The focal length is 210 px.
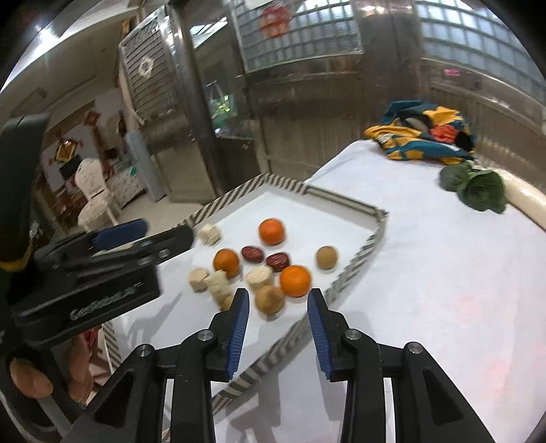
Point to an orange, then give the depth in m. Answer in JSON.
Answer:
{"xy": [295, 280], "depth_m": 0.192}

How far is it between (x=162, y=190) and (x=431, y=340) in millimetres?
2904

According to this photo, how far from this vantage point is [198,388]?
0.166ft

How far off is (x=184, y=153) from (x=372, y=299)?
2.067 metres

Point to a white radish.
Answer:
(526, 201)

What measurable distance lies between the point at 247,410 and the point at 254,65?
1202mm

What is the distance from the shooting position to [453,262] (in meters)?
0.190

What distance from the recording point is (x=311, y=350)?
16.4cm

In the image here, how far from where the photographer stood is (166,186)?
2.248 metres

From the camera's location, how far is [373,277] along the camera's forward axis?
8.13 inches

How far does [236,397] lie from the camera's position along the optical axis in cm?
13.5

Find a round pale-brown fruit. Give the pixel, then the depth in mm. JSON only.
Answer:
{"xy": [270, 299], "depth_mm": 187}

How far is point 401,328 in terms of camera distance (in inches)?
6.22

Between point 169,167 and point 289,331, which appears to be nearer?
point 289,331

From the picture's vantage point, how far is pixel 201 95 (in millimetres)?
1414

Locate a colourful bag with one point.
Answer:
(427,133)

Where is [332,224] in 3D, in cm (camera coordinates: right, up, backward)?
(7.9, 2.4, -27.9)

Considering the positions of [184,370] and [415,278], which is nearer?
[184,370]

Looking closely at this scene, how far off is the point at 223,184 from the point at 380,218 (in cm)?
193.7

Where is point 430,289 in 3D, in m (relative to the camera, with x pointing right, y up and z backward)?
(0.167, -0.051, -0.177)

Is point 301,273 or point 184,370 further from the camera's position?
point 301,273
